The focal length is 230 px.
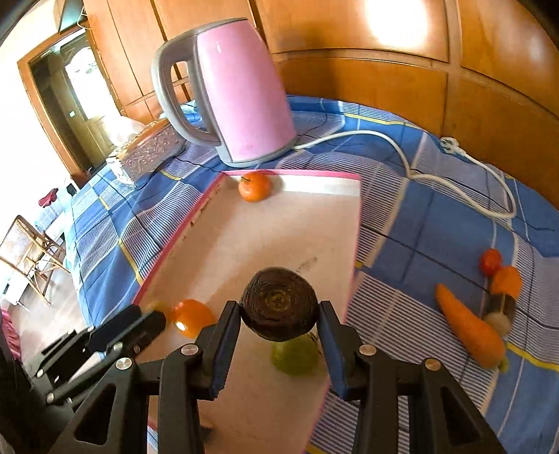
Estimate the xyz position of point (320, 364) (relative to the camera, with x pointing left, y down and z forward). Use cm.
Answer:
(-3.1, 10.1, 14.4)

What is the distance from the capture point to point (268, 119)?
1.013ft

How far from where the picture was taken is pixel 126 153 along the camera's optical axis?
378mm

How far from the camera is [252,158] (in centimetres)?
33.8

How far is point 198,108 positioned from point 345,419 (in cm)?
39.3

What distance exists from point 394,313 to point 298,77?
46.8cm

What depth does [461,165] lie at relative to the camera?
26.8 cm

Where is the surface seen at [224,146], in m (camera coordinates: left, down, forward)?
(0.084, -0.126, 0.329)

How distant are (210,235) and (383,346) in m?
0.214

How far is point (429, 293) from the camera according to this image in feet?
0.548

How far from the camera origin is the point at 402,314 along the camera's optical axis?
160mm

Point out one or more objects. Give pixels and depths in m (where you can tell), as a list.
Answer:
- small red tomato (490, 260)
- green round fruit (294, 357): 0.129 m
- long orange carrot (471, 328)

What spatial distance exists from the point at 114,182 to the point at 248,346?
604mm

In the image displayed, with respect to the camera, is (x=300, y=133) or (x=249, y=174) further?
(x=300, y=133)

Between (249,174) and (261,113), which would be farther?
(261,113)

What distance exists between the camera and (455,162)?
0.277 metres

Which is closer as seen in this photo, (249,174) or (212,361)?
(212,361)

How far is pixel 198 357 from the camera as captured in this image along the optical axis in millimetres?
67
